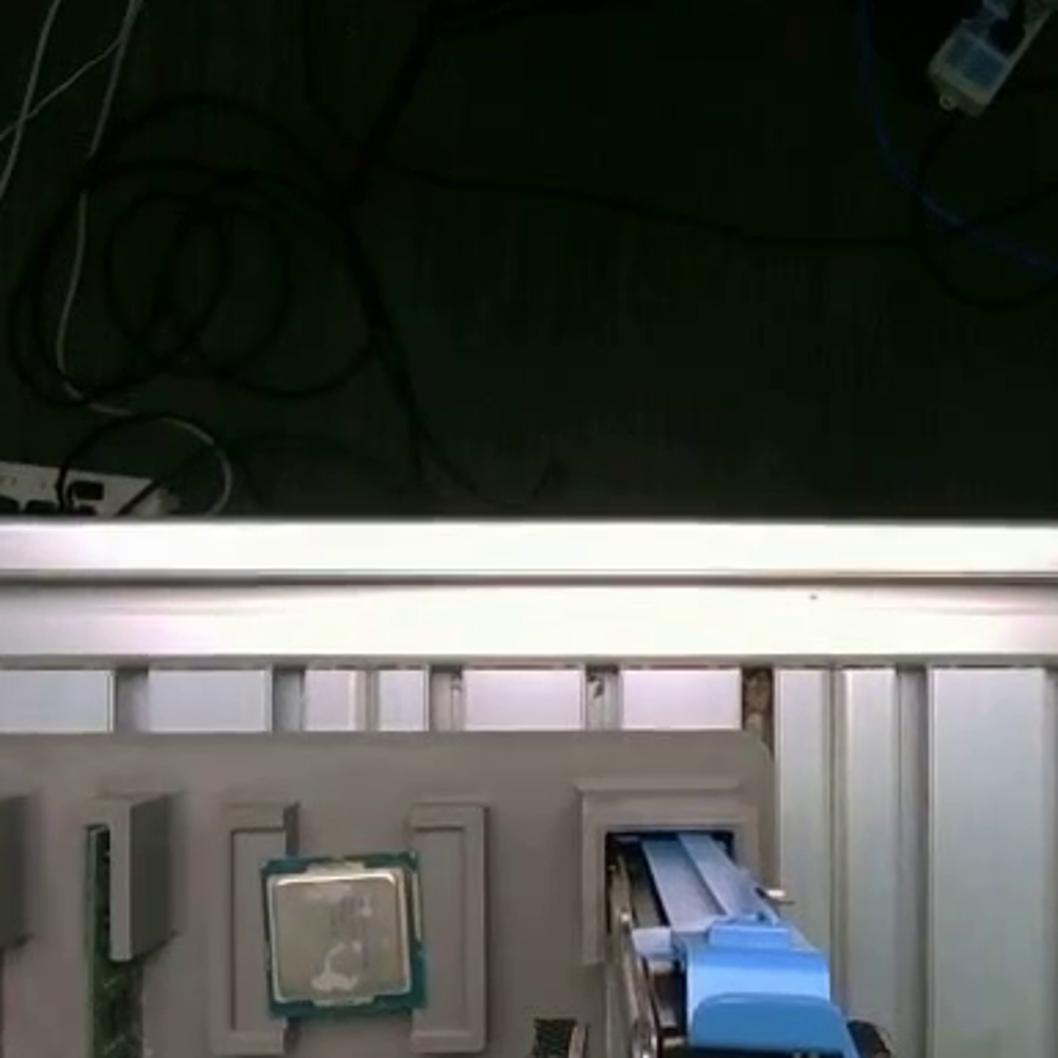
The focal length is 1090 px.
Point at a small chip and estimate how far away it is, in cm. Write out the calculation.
Pixel: (344, 941)
Edges: (339, 860), (347, 1008)
Size in the image = sqrt((347 - 339)^2 + (1008 - 860)^2) = 148 px
Real size: about 3.5 cm
Depth = focal length * real size / size in the image = 1090 * 3.5 / 148 = 25.8 cm
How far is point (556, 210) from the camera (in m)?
1.113
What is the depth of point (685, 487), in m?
1.117
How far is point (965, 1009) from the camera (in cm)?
28.0
